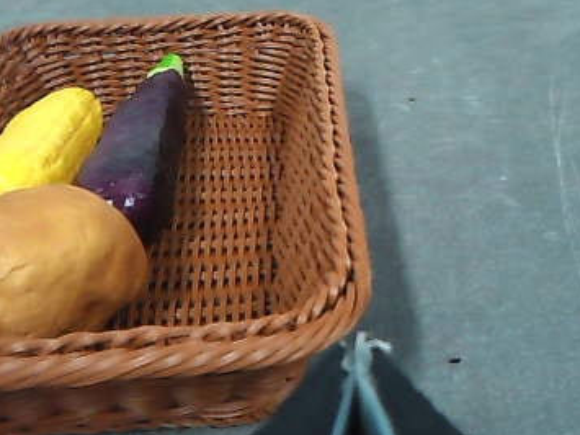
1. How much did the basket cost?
Can't tell from the photo.
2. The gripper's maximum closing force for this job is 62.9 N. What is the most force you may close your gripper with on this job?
The maximum closing force for this job is 62.9 N.
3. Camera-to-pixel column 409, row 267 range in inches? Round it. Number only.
13
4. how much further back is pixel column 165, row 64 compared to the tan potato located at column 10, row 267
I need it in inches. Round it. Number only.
7
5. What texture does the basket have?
The basket has a woven, wicker-like texture with a braided-looking rim.
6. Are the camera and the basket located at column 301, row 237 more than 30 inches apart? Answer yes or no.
No.
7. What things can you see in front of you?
I see a brown basket holding a purple eggplant, a yellow item and a rounded tan-orange item, all on a grey surface.
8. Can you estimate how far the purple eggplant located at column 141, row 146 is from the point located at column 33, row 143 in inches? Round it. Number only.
2
